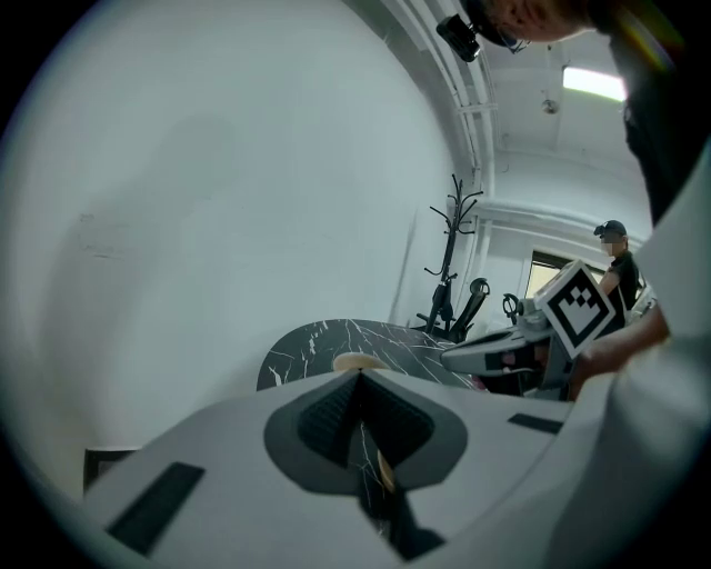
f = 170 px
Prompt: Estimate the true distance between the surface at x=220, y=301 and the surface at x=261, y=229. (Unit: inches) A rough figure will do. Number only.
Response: 11

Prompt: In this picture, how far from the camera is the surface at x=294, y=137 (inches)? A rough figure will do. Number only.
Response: 20

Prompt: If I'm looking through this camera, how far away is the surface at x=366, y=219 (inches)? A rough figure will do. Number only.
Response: 35

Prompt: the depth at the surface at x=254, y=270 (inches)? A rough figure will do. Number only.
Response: 21

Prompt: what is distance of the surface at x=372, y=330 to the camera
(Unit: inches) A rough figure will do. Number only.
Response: 26

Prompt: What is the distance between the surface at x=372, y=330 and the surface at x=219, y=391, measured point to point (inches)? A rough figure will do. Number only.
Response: 27

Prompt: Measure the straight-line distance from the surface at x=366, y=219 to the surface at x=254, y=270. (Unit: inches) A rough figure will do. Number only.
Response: 24

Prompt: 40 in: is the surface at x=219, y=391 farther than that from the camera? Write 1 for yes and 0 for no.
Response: 0

